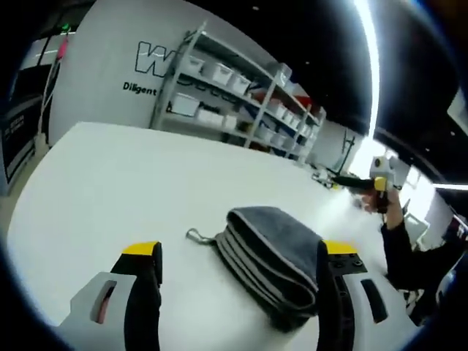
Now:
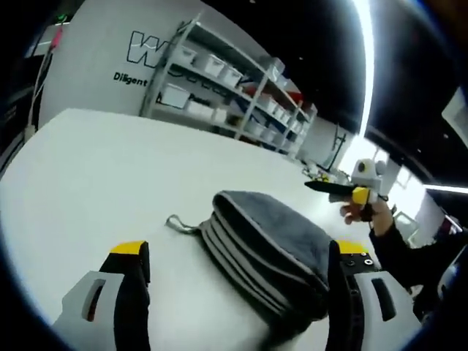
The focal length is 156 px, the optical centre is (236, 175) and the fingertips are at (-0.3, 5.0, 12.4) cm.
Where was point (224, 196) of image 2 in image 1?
[236, 213]
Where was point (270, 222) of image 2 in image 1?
[275, 234]
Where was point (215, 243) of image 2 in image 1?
[229, 252]
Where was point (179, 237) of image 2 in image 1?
[197, 247]
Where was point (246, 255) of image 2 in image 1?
[255, 263]
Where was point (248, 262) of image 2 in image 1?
[258, 269]
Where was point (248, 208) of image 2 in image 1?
[257, 223]
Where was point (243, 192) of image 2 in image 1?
[253, 208]
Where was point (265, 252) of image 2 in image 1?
[271, 260]
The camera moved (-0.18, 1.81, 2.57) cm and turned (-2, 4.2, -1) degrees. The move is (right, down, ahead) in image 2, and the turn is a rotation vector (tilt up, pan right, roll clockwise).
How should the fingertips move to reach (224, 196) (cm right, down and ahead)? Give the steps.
Match in image 1: (236, 213)
Lens distortion: too large to triangulate
Depth by eye ~ 17.8 cm
Right of the camera = (x - centre x) * depth / focal length = (224 - 236) * 17.8 / 156 = -1.4 cm
Down from the camera = (y - centre y) * depth / focal length = (196 - 175) * 17.8 / 156 = 2.4 cm
From the fingertips = (right, down, depth) - fingertips = (-1.4, 2.4, 17.8) - (-0.3, 5.0, 12.4) = (-1.1, -2.6, 5.4) cm
Would closing now pinch that exact spot? no
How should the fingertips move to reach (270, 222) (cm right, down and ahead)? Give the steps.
Match in image 1: (275, 234)
Lens distortion: small
Without the rotation = (275, 234) rotated by (2, -4.2, 1) degrees = (262, 228)
Shift in x = 262 - 270 = -8 px, too small to triangulate
Depth by eye ~ 16.5 cm
Right of the camera ~ 3.8 cm
Down from the camera ~ 5.3 cm
From the fingertips = (right, down, depth) - fingertips = (3.8, 5.3, 16.5) - (-0.3, 5.0, 12.4) = (4.1, 0.3, 4.1) cm
Would closing now pinch that exact spot? no
